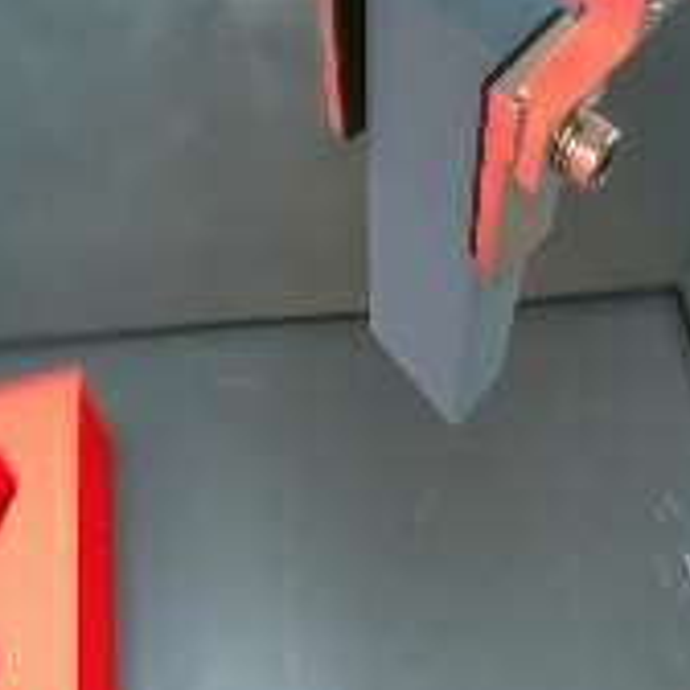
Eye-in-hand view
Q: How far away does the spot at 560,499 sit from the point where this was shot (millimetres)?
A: Around 342 millimetres.
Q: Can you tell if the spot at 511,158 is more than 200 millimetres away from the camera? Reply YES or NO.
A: NO.
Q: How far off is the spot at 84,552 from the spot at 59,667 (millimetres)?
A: Around 38 millimetres.
